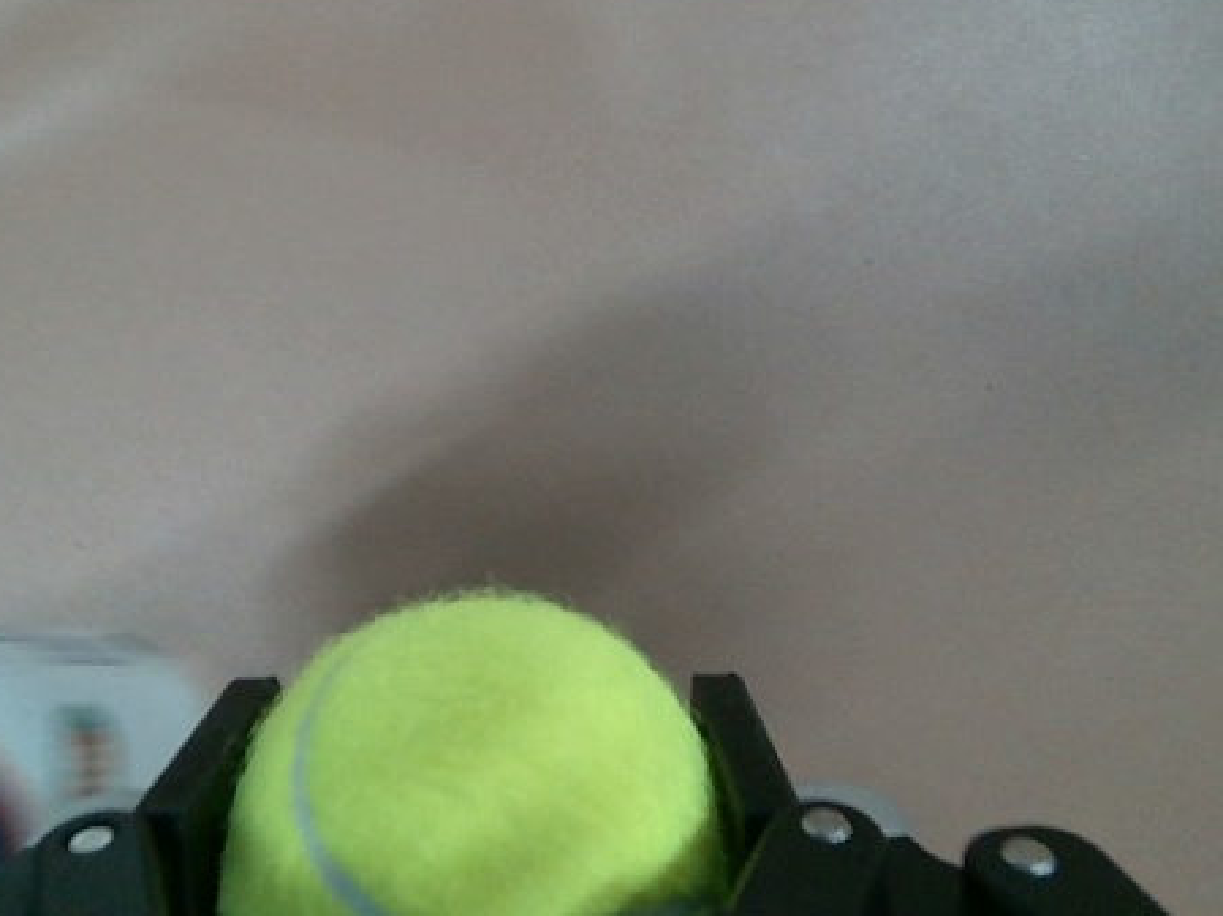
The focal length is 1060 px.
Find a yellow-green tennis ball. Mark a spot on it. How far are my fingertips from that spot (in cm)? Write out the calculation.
Where the fingertips would meet: pixel (486, 716), depth ~ 16.4 cm
Yellow-green tennis ball: pixel (474, 797), depth ~ 11.3 cm
Forward = object depth - fingertip depth = 11.3 - 16.4 = -5.1 cm
Right of the fingertips ~ 0.2 cm
Down from the fingertips ~ -1.0 cm
Straight-line distance = sqrt(forward**2 + right**2 + down**2) = sqrt((-5.1)**2 + 0.2**2 + (-1.0)**2) = 5.2 cm
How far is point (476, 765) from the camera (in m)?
0.115
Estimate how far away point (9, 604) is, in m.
0.448
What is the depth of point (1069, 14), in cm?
38.1
